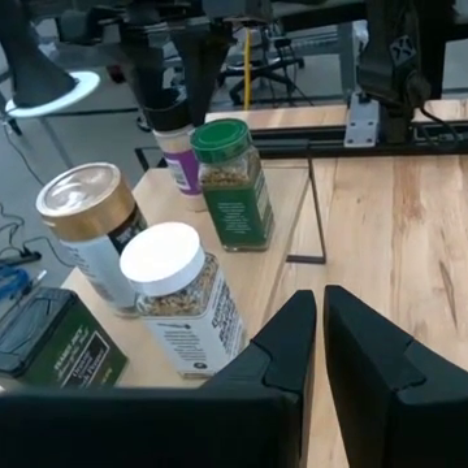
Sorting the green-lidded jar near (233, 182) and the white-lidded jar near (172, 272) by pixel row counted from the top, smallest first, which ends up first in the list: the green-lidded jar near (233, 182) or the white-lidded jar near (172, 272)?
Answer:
the green-lidded jar
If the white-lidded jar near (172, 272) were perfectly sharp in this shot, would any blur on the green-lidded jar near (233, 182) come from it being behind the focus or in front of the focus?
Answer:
behind the focus
